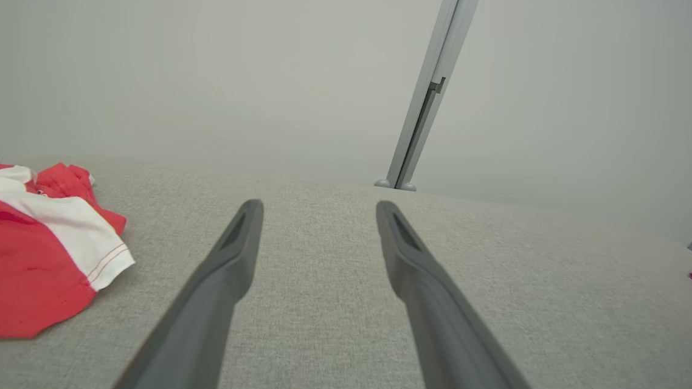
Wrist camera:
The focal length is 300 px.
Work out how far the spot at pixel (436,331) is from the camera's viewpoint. 2.5 in
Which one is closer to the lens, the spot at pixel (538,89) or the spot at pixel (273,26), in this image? the spot at pixel (273,26)
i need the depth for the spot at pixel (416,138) 28.4 in
